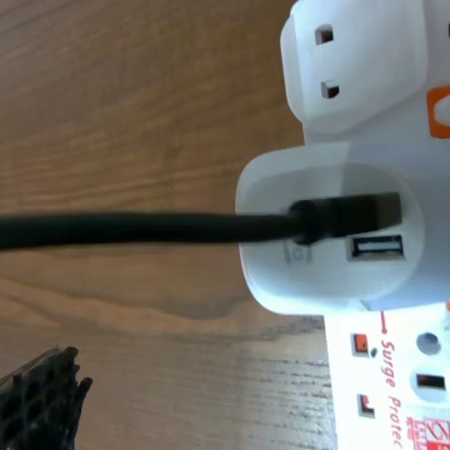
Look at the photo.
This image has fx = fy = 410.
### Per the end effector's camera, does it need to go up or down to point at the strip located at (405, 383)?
down

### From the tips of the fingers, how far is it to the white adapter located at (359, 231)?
1.6 inches

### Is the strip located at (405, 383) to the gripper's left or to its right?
right

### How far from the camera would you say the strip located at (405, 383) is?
5.4 inches

